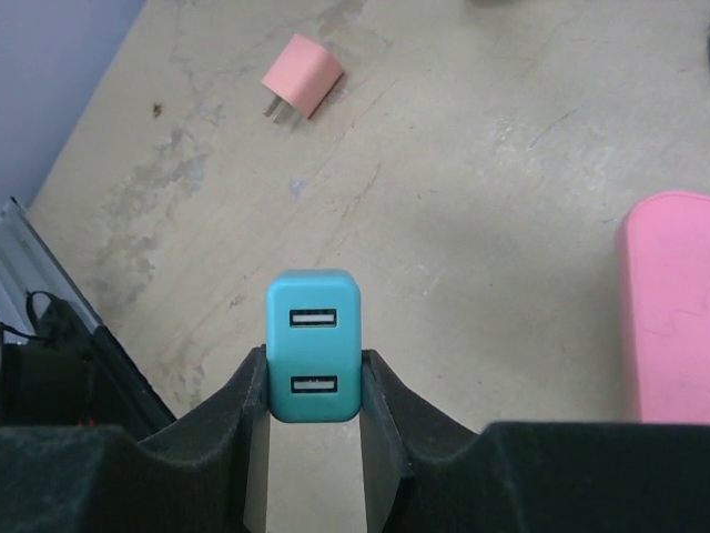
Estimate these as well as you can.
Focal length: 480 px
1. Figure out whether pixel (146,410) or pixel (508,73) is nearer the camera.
Pixel (508,73) is in front.
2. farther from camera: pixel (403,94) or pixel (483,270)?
Pixel (403,94) is deeper.
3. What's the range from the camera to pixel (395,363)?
It's about 10.1 in away.
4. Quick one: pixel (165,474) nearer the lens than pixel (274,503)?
yes
